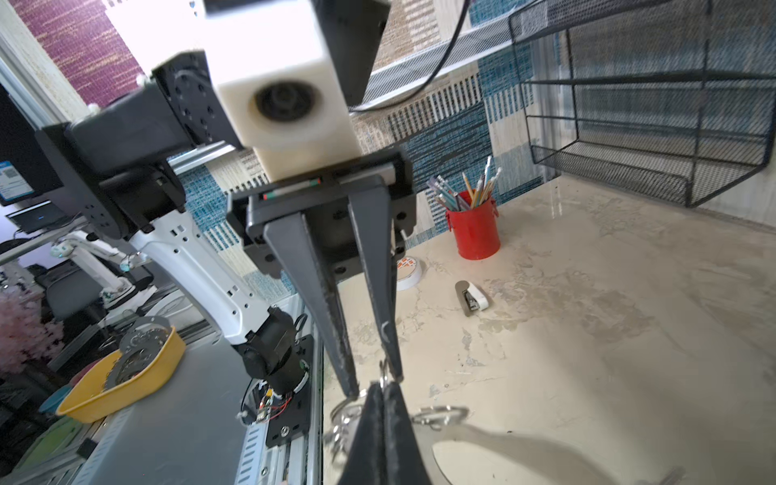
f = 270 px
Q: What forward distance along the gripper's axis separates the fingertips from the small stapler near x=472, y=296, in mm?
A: roughly 329 mm
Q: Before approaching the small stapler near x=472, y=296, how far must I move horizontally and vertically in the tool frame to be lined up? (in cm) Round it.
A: right: 15 cm and down: 21 cm
